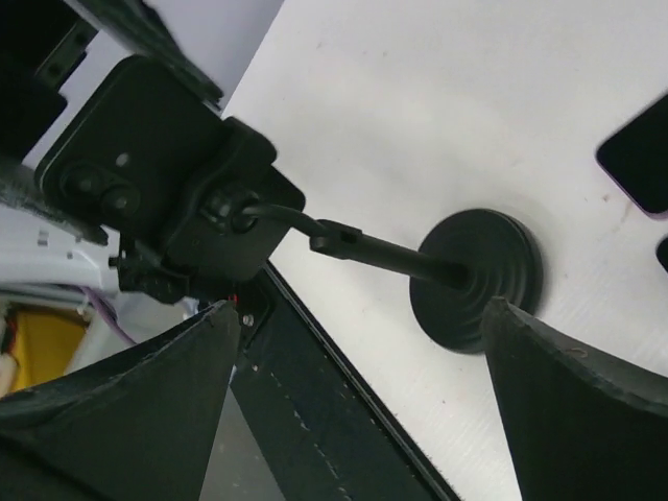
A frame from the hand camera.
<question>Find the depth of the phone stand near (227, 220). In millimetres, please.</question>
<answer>around 223 millimetres</answer>
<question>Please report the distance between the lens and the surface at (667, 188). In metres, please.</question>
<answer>around 0.268 metres</answer>
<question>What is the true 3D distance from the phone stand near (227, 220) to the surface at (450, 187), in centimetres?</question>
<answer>around 23.5 centimetres</answer>
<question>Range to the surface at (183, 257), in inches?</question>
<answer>around 9.0 inches</answer>
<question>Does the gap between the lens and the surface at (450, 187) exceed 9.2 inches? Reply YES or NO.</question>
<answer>YES</answer>
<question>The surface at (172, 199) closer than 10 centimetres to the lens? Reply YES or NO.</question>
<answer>NO</answer>
